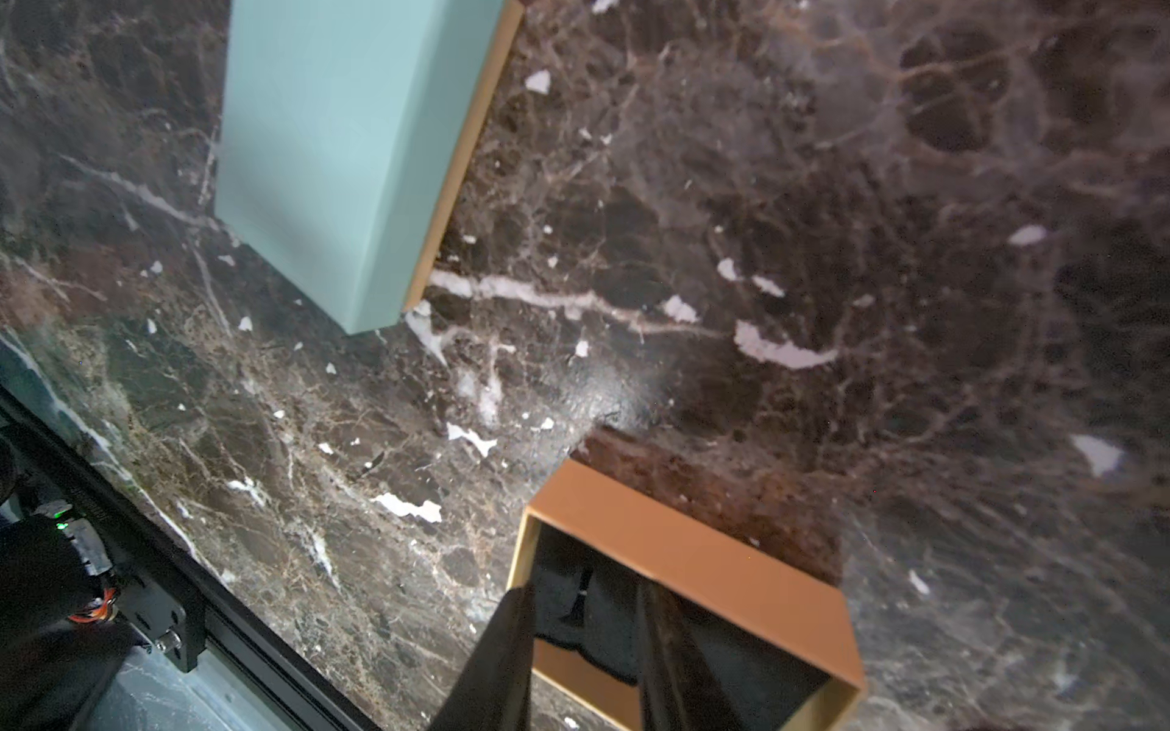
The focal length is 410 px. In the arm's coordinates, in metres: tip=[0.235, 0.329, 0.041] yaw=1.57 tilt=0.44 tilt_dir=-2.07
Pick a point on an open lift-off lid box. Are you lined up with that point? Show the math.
Open lift-off lid box: pixel (684, 525)
Where the gripper would land: (598, 574)
Error right in the picture: about 0.019 m
Error up in the picture: about 0.011 m
Picture right, in the arm's axes = (cos(yaw), sin(yaw)) = (cos(1.57), sin(1.57)) = (0.001, 1.000)
Picture up, in the arm's axes = (-sin(yaw), cos(yaw)) = (-1.000, 0.001)
Move = error right * picture right + error up * picture up = 0.019 * (0.001, 1.000) + 0.011 * (-1.000, 0.001) = (-0.011, 0.019) m
New position = tip + move = (0.235, 0.329) + (-0.011, 0.019) = (0.224, 0.348) m
Length of the move = sqrt((-0.011)^2 + 0.019^2) = 0.022 m
Lined up (within 0.02 m)? 0.022 >= 0.02, so no
